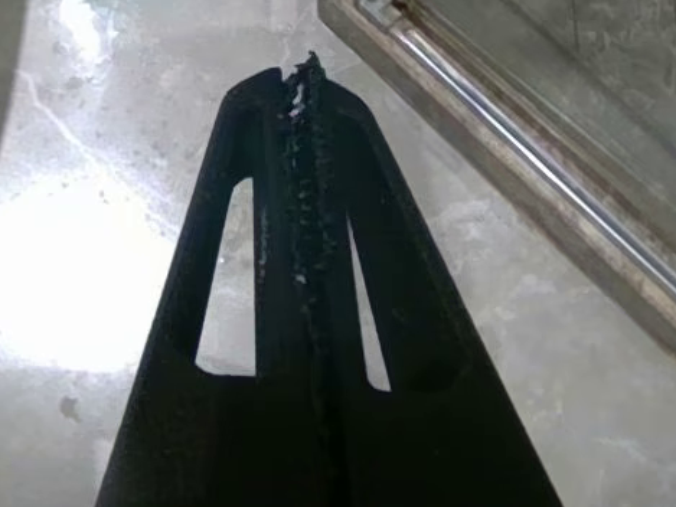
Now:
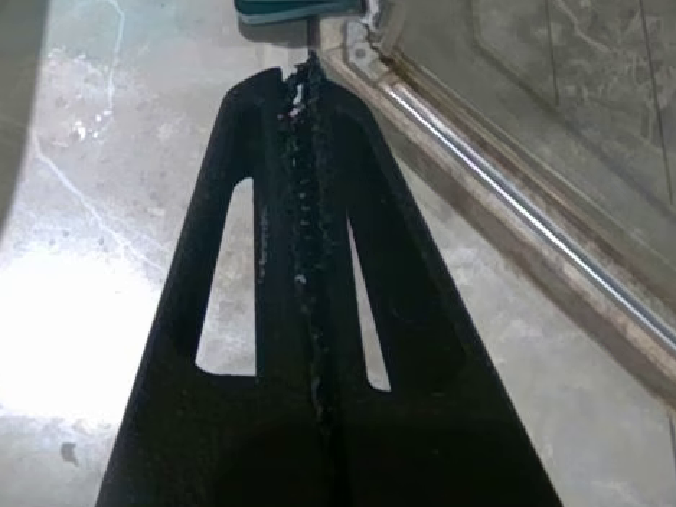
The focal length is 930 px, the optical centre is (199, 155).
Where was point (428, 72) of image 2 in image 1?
[443, 18]
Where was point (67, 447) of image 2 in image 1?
[67, 402]
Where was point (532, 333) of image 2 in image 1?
[544, 288]
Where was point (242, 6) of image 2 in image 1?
out of view
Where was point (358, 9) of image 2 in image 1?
out of view
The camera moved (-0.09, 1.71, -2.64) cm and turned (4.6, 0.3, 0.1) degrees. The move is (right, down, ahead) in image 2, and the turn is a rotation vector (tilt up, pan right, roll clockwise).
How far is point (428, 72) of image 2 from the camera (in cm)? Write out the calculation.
Same point in image 1: (443, 18)
Lens distortion: small
Corrected for the turn = (443, 18) rotated by (-4.6, -0.3, -0.1) degrees = (436, 93)
Parallax in y = 93 - 72 = 21 px
Pixels from centre = 93 - 155 = -62 px
Depth = (focal length * move down - pixels from centre * move ahead) / parallax = (930 * 1.71 - (-62) * (-2.64)) / 21 = (1590.3 - 163.68) / 21 = 1426.62 / 21 = 67.9 cm
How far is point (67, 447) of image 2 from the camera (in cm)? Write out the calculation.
Same point in image 1: (67, 402)
Lens distortion: small
Corrected for the turn = (67, 402) rotated by (-4.6, -0.3, -0.1) degrees = (59, 484)
Parallax in y = 484 - 447 = 37 px
Pixels from centre = 484 - 155 = 329 px
Depth = (focal length * move down - pixels from centre * move ahead) / parallax = (930 * 1.71 - 329 * (-2.64)) / 37 = (1590.3 - (-868.56)) / 37 = 2458.86 / 37 = 66.5 cm
